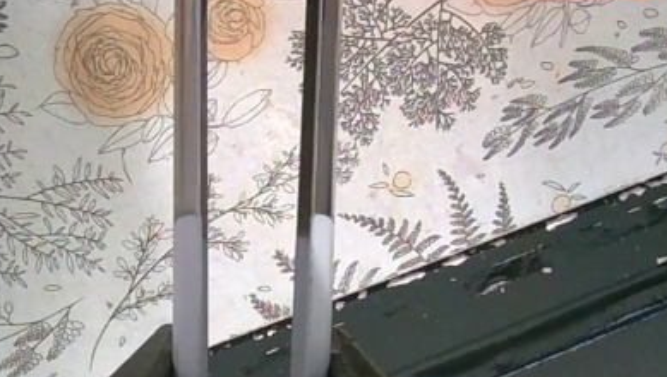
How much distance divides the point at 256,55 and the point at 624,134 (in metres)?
0.160

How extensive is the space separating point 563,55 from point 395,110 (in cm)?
7.2

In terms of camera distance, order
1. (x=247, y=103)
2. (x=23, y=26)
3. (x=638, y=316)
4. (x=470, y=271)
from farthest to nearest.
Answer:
(x=638, y=316)
(x=470, y=271)
(x=247, y=103)
(x=23, y=26)

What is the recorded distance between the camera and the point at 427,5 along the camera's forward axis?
0.281m

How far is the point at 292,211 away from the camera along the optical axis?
28.3cm

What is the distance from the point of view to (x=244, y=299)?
285mm

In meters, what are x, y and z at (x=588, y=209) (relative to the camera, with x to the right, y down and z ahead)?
(0.108, 0.010, 0.324)

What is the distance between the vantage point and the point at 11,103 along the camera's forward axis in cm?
24.3

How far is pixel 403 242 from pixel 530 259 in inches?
2.35

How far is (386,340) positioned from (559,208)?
9.2cm

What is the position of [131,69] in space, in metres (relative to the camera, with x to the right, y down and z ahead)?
(-0.070, -0.041, 0.253)

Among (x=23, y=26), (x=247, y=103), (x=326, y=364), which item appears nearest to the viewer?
(x=326, y=364)

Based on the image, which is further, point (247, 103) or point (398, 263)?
point (398, 263)

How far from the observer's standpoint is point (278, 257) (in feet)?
0.938

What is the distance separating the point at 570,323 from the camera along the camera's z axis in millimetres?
335

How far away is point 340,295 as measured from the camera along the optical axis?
29.8 centimetres

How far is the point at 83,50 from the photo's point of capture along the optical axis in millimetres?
246

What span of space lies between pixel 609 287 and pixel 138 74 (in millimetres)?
223

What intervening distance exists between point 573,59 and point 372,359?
145 millimetres

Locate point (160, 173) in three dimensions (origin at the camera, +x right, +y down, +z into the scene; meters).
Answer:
(-0.063, -0.005, 0.264)

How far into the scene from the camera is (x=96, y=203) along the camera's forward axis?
0.259 m

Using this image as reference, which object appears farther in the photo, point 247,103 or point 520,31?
point 520,31

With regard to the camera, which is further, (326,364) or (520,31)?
(520,31)
